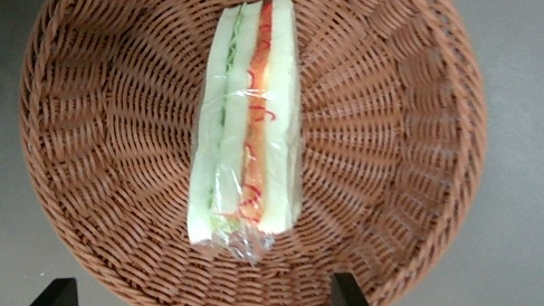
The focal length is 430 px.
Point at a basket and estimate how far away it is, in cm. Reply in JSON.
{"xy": [110, 45], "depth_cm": 30.0}
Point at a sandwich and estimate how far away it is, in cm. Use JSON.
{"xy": [245, 128], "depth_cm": 22.2}
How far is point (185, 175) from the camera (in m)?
0.323
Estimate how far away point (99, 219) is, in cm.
31.7
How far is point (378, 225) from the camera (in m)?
0.313
